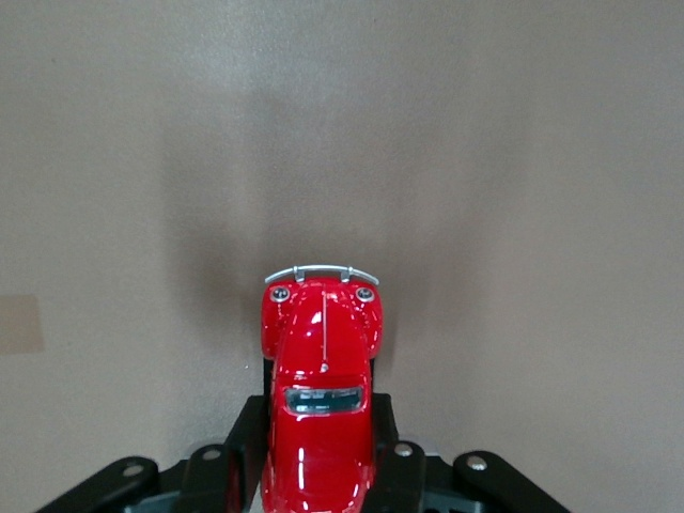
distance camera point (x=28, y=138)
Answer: 14.8 cm
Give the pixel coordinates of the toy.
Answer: (x=321, y=363)
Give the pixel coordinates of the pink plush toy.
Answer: no pink plush toy in this image
